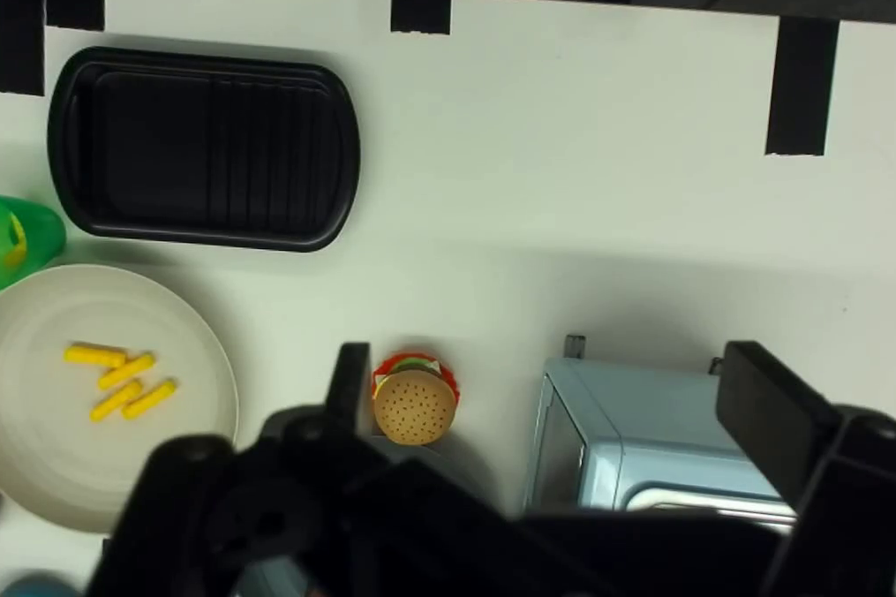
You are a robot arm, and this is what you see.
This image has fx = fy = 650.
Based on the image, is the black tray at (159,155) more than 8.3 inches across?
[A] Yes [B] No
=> B
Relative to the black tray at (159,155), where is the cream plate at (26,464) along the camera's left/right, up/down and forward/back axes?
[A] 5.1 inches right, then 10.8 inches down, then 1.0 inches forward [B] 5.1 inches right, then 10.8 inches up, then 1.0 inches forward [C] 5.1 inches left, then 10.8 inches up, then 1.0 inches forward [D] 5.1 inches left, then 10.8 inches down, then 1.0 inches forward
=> D
